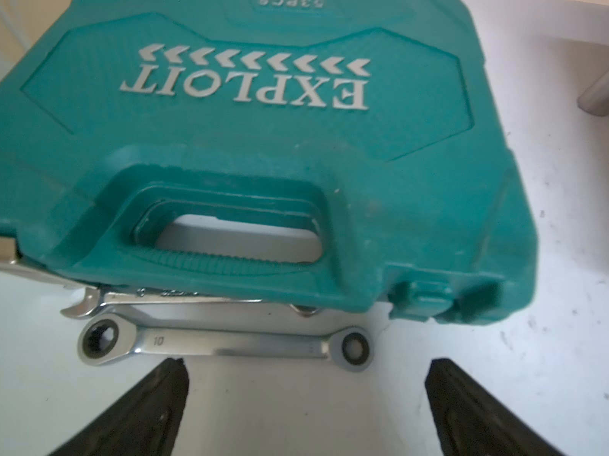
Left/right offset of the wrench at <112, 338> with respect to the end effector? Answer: Left by 9.5 cm
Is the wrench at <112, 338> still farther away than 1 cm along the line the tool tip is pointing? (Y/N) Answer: Y
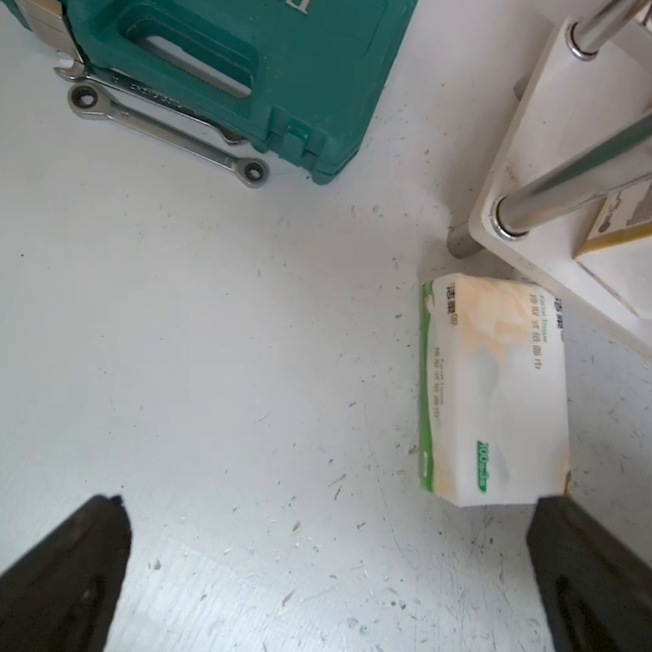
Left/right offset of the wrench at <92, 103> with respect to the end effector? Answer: Left by 16.1 cm
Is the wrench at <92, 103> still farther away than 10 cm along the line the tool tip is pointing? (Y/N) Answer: Y
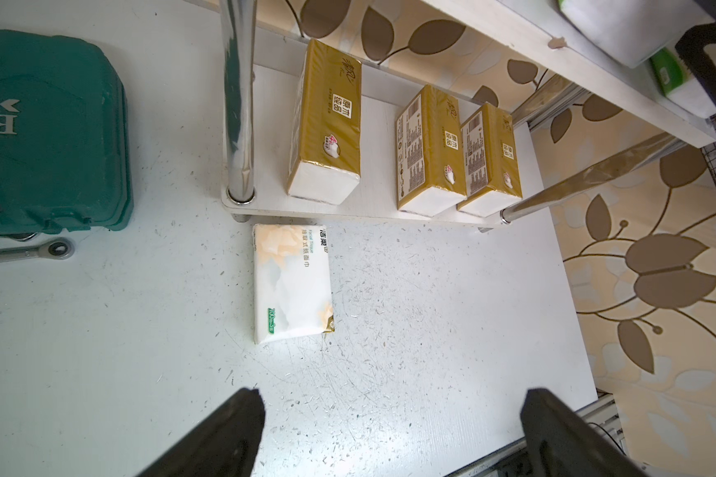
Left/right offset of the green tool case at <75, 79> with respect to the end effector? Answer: Left by 32.4 cm
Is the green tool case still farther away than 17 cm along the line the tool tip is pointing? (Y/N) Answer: Y
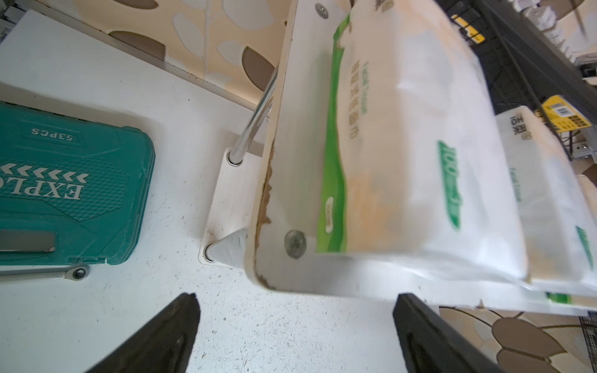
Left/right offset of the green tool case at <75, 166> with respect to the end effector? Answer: Left by 30.1 cm
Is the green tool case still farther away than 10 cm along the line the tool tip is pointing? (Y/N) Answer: Y
